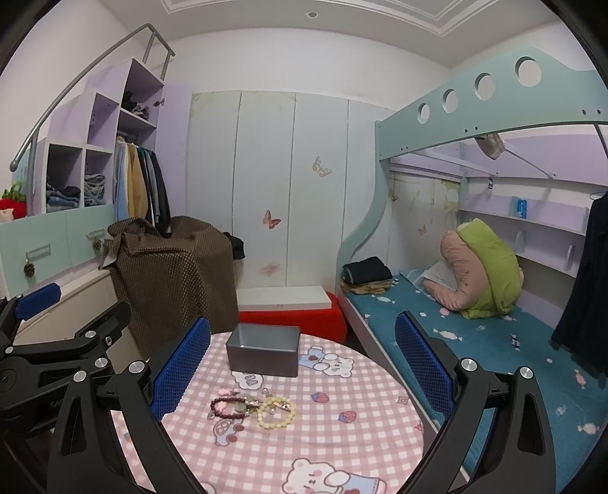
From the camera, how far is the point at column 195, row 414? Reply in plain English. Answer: Roughly 310 mm from the viewpoint.
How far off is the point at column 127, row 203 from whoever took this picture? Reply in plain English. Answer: 986 mm from the camera.
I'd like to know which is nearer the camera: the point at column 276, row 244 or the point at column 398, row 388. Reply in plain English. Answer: The point at column 398, row 388 is closer to the camera.
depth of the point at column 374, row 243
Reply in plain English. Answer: Close to 1774 mm.
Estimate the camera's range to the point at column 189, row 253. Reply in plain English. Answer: The camera is 885 mm from the point at column 189, row 253.
